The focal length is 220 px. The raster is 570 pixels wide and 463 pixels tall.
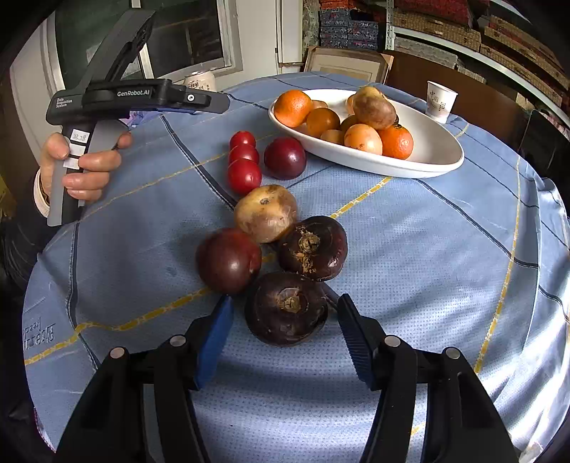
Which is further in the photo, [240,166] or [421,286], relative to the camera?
[240,166]

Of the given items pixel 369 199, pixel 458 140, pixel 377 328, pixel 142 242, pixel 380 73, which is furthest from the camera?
pixel 380 73

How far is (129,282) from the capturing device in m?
0.130

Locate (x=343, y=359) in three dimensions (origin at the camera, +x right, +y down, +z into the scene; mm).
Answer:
(31, 64, 106)

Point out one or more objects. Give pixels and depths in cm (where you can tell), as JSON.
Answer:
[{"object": "dark water chestnut", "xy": [287, 308]}, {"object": "dark plum", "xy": [228, 260], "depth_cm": 11.3}, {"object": "tan fruit", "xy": [265, 212], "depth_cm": 14.0}]

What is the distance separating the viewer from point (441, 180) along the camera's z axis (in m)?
0.202

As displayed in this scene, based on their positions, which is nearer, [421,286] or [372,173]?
[421,286]

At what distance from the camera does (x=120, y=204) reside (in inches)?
7.63

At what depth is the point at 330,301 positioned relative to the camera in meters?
0.129

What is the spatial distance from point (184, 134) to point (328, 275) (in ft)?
1.086

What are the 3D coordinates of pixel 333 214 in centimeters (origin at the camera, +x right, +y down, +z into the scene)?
(3.8, -2.3, 17.4)

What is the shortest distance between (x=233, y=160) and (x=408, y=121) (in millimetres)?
289

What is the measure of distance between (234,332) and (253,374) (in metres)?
0.027

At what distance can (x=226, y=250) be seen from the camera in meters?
0.115

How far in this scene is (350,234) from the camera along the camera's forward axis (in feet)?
0.528

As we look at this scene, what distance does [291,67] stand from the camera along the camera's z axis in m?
1.276

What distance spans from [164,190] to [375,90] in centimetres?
23.8

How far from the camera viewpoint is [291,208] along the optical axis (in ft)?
0.481
